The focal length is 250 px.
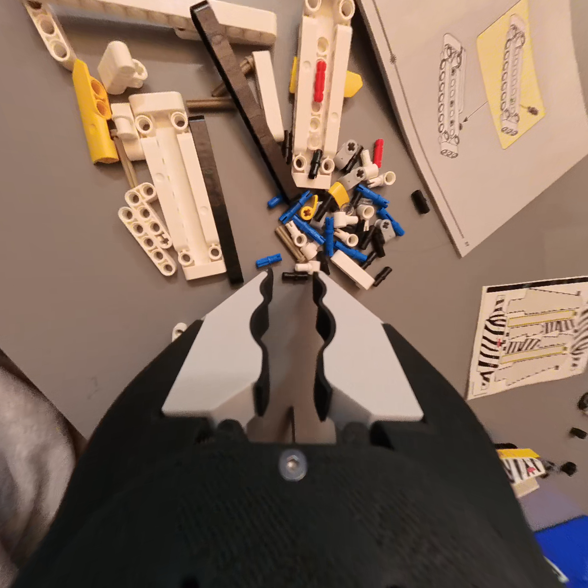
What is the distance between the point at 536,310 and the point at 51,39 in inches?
13.92

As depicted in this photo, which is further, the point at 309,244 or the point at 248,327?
the point at 309,244

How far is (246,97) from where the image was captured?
11.4 centimetres

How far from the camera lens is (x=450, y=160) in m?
0.161

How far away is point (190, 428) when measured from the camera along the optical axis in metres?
0.060

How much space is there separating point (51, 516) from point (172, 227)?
0.258 m

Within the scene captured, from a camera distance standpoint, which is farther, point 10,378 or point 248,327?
point 10,378

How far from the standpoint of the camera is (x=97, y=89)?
4.39 inches

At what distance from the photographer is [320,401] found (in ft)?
0.264

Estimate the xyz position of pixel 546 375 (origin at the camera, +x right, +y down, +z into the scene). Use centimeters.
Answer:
(24.7, 7.9, 24.1)

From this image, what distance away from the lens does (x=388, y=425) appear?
0.201ft

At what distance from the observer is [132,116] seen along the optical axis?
0.115 m

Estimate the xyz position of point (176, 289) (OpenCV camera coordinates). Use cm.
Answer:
(-7.0, -0.2, 14.6)

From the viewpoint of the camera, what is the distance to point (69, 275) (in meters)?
0.132

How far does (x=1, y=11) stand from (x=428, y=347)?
297 millimetres

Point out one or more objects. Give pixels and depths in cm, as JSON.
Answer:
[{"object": "black beam", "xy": [247, 105], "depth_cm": 11.6}, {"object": "small black pin", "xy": [294, 276], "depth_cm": 15.6}, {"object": "striped sticker sheet", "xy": [534, 337], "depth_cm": 22.4}, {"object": "red axle", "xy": [321, 95], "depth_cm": 12.4}, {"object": "booklet", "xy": [477, 111], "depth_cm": 15.5}]

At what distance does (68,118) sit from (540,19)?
0.875 feet

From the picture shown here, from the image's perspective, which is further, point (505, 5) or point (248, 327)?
point (505, 5)
